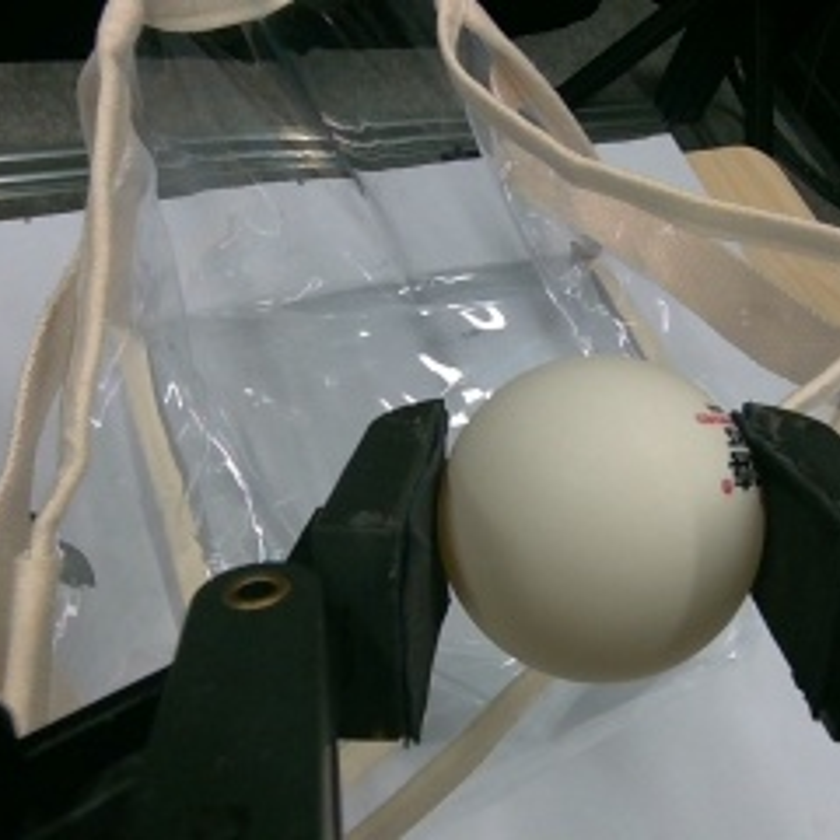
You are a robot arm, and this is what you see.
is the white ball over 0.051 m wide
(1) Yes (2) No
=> 2
